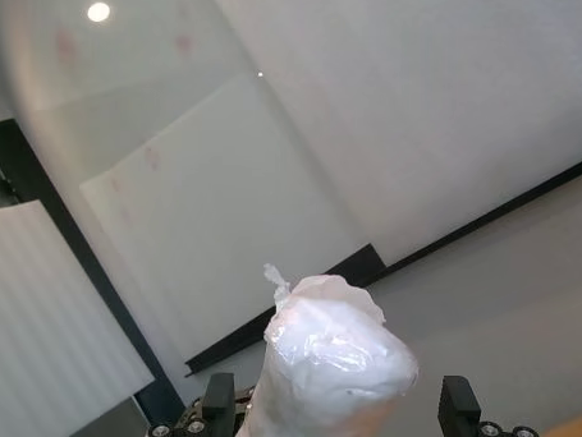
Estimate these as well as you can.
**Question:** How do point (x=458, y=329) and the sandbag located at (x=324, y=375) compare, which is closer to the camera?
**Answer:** sandbag located at (x=324, y=375)

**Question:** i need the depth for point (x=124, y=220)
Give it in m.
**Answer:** 1.652

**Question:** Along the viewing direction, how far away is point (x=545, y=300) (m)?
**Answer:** 0.589

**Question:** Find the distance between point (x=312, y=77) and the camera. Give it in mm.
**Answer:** 710

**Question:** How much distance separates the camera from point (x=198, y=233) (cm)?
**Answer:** 124.4

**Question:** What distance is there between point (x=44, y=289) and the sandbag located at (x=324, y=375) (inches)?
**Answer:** 83.1

